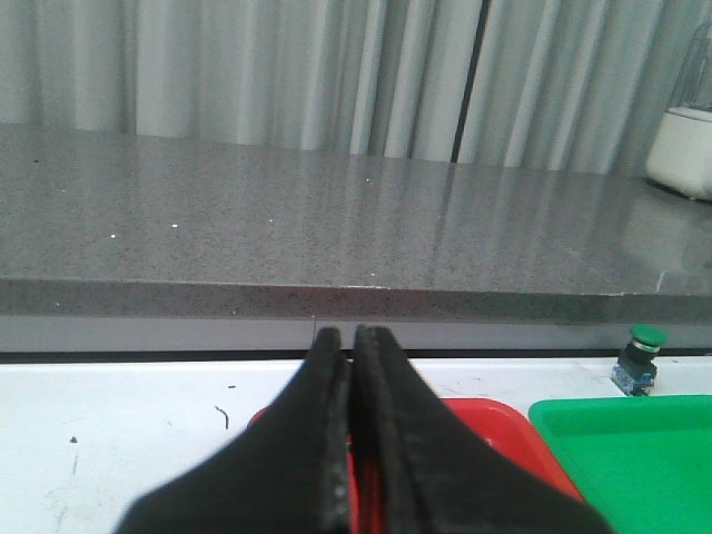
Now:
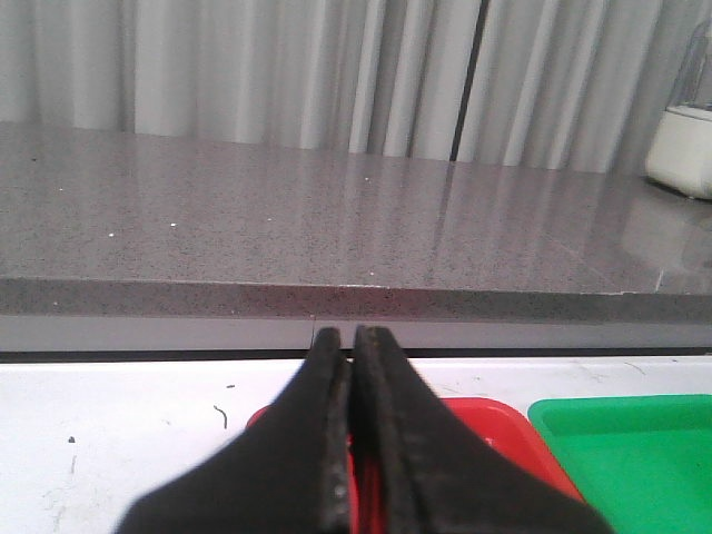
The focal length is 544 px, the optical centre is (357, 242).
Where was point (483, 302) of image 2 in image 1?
[483, 302]
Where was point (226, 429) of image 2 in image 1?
[227, 430]
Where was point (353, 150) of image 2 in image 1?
[354, 152]
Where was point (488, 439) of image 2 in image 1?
[489, 440]
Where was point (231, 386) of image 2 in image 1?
[233, 387]
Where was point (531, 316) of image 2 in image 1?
[531, 317]
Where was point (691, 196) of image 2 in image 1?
[692, 197]
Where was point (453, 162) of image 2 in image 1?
[454, 164]
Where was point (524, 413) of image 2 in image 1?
[524, 413]
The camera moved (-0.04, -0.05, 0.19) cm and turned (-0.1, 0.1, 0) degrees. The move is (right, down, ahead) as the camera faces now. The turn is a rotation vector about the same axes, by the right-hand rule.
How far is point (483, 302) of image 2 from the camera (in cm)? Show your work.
Same point in image 1: (483, 302)
Lens distortion: small
With the camera's turn undone = (483, 302) rotated by (0.1, -0.1, 0) degrees = (482, 301)
Shift in x = 482 − 483 = -1 px, too small to triangulate
Depth ≈ 63.4 cm
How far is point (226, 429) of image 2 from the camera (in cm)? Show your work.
Same point in image 1: (227, 430)
Lens distortion: small
With the camera's turn undone = (227, 430) rotated by (0.1, -0.1, 0) degrees = (226, 429)
Shift in x = 226 − 226 = 0 px, too small to triangulate
Depth ≈ 50.3 cm
